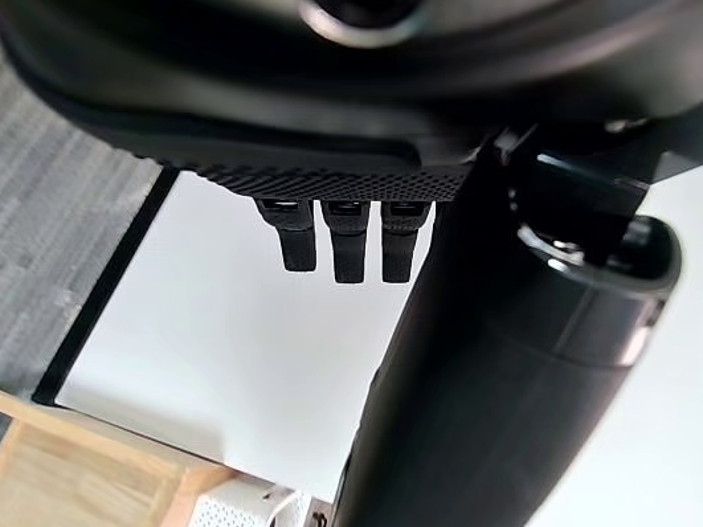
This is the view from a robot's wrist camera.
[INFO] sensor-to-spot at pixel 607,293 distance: 1.9 inches
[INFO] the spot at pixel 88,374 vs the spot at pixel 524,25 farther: The spot at pixel 88,374
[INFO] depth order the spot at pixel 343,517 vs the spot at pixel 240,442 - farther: The spot at pixel 240,442
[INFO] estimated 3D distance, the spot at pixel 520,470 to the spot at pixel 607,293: 1.2 inches
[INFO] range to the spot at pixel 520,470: 2.3 inches
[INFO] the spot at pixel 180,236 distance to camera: 33.2 inches
